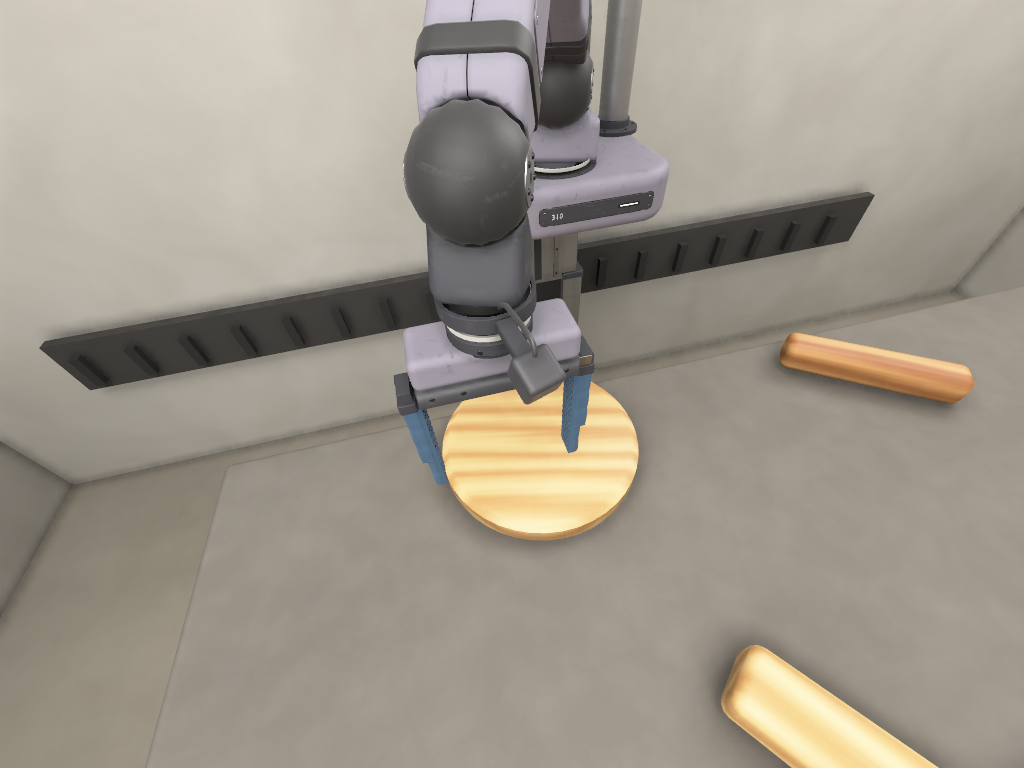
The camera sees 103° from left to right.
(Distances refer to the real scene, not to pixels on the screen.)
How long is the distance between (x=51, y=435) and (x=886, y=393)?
7.343ft

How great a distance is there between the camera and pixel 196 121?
890 millimetres

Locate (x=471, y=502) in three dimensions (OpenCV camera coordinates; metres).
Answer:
(-0.052, 0.153, 0.530)

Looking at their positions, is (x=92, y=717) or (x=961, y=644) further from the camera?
(x=92, y=717)

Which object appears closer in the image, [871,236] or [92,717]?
[92,717]

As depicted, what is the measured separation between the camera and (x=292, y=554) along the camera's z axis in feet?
1.715

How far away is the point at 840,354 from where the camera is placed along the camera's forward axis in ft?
2.089

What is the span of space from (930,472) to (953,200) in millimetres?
1763

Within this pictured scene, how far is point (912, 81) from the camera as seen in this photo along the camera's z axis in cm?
121.4

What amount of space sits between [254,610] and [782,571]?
616mm

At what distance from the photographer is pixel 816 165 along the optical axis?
1.337m

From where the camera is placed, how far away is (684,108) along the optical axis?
3.652 ft

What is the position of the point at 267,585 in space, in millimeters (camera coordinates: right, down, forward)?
(-296, 244, 499)

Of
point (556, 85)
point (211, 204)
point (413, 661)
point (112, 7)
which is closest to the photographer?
point (413, 661)

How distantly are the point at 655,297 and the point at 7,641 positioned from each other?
2.309 metres

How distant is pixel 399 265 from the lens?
123.5cm

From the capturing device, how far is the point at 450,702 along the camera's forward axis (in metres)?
0.411

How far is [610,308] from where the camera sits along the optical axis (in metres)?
1.562

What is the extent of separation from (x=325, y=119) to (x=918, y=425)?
49.80 inches

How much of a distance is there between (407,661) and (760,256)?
1.646 meters

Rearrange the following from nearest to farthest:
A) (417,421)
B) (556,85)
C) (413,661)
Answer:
(417,421) < (413,661) < (556,85)

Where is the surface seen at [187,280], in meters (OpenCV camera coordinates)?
(-0.883, -0.282, 1.119)

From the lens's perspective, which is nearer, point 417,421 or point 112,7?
point 417,421
